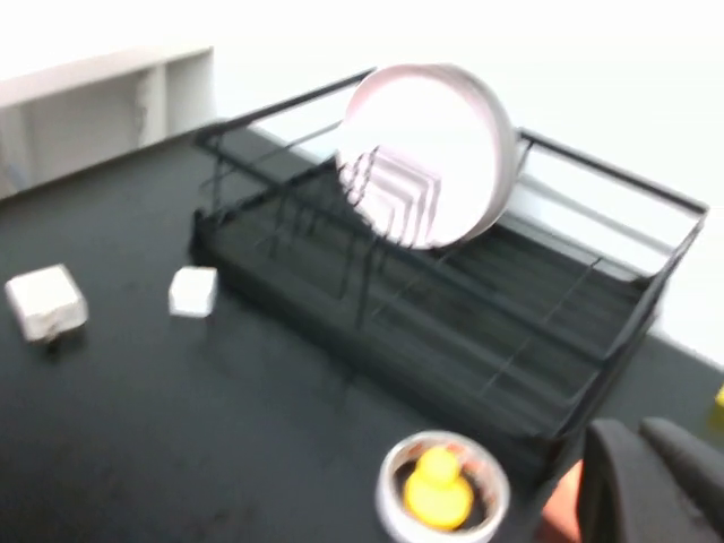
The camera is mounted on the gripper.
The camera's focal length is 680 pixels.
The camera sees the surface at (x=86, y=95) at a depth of 105.0 cm.
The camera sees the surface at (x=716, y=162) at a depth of 69.4 cm.
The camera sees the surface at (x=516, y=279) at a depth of 77.1 cm.
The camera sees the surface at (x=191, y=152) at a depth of 87.5 cm.
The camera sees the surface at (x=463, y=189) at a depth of 74.6 cm.
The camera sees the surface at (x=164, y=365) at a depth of 59.8 cm.
